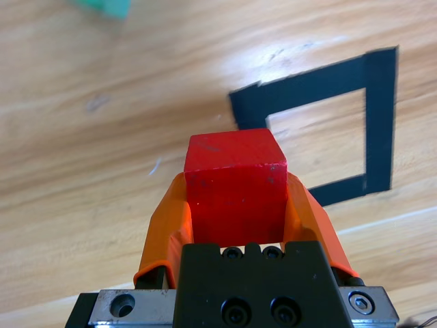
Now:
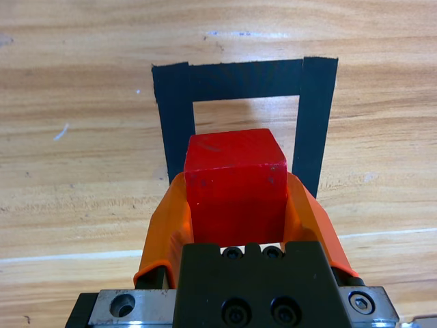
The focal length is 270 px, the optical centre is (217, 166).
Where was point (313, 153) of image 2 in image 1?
[384, 138]
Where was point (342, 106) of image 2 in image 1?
[408, 89]
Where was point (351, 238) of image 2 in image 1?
[431, 211]
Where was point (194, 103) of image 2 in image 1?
[268, 117]
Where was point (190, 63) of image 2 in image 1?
[262, 81]
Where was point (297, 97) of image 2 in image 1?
[363, 90]
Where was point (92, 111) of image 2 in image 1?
[180, 143]
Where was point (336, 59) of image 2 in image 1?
[394, 48]
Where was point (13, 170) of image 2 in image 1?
[118, 207]
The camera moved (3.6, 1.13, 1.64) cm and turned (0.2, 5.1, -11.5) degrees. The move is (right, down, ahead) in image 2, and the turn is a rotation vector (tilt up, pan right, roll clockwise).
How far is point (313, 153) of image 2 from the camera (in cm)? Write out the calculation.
Match in image 1: (384, 138)
Lens distortion: small
Without the rotation = (384, 138) rotated by (-0.2, -5.1, 11.5) degrees = (355, 170)
Shift in x = 355 − 313 = 42 px
Pixels from centre = 355 − 217 = 138 px
Depth = (focal length × move right − pixels from centre × move ahead) ÷ shift = (270 × 3.6 − 138 × 1.64) ÷ 42 = (972 − 226.32) ÷ 42 = 745.68 ÷ 42 = 17.8 cm
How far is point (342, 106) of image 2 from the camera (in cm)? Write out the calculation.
Match in image 1: (408, 89)
Lens distortion: small
Without the rotation = (408, 89) rotated by (-0.2, -5.1, 11.5) degrees = (384, 129)
Shift in x = 384 − 342 = 42 px
Pixels from centre = 384 − 217 = 167 px
Depth = (focal length × move right − pixels from centre × move ahead) ÷ shift = (270 × 3.6 − 167 × 1.64) ÷ 42 = (972 − 273.88) ÷ 42 = 698.12 ÷ 42 = 16.6 cm
